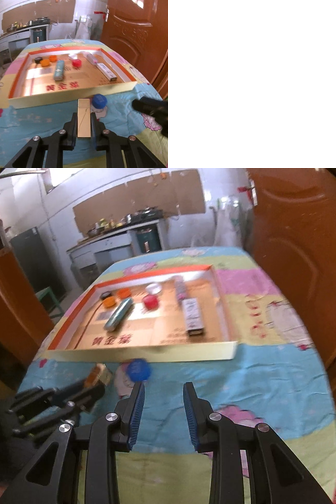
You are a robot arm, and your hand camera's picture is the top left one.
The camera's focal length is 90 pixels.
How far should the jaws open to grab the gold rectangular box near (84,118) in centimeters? Approximately 1.7 cm.
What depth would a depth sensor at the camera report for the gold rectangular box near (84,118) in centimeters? Approximately 11.1 cm.
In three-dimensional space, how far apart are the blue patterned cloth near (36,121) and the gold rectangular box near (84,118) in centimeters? Approximately 8.8 cm.
